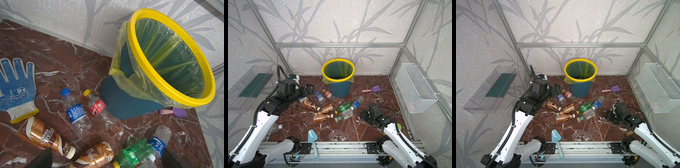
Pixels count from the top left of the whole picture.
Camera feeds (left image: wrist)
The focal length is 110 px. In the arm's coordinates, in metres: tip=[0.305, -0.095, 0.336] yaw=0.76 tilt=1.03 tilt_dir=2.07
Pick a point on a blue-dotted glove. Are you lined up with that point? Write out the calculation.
Blue-dotted glove: pixel (11, 88)
Spot straight below the gripper: (65, 157)
Gap right in the image ~ -0.200 m
Gap up in the image ~ 0.187 m
Image right, in the arm's axes = (cos(yaw), sin(yaw)) = (cos(0.76), sin(0.76)) = (0.725, 0.689)
Image up, in the arm's axes = (-sin(yaw), cos(yaw)) = (-0.689, 0.725)
Move = gap right * image right + gap up * image up = -0.200 * (0.725, 0.689) + 0.187 * (-0.689, 0.725) = (-0.274, -0.002) m
Goal = tip + move = (0.305, -0.095) + (-0.274, -0.002) = (0.031, -0.097) m
Length of the move = sqrt((-0.274)**2 + (-0.002)**2) = 0.274 m
Lined up (within 0.02 m)? 0.274 >= 0.02, so no
